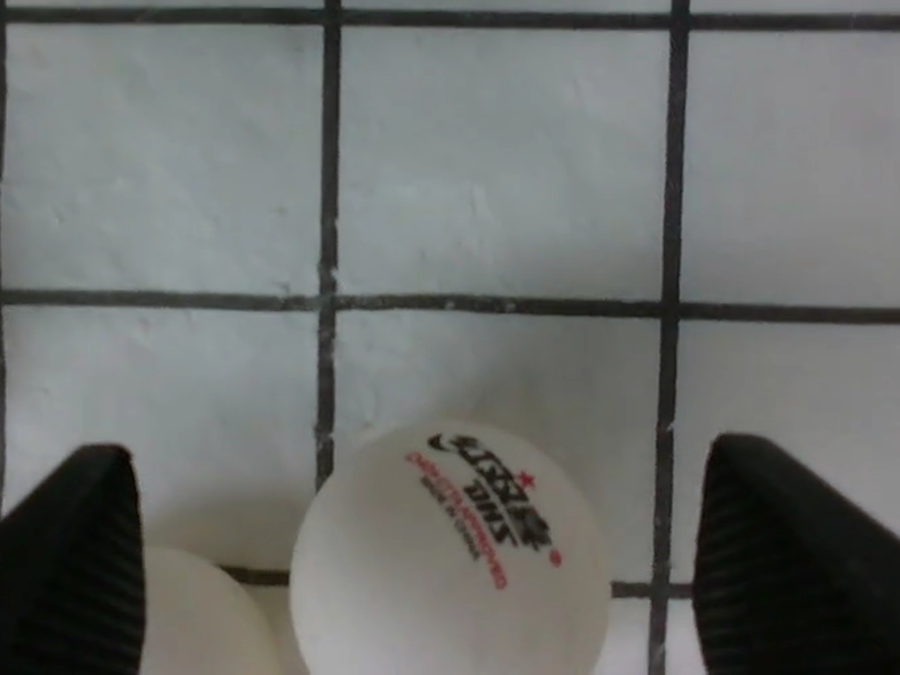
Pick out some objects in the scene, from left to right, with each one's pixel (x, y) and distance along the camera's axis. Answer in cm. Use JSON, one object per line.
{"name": "white ping pong ball", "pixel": [199, 620], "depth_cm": 15.9}
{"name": "white ping pong ball", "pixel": [439, 547], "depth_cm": 13.8}

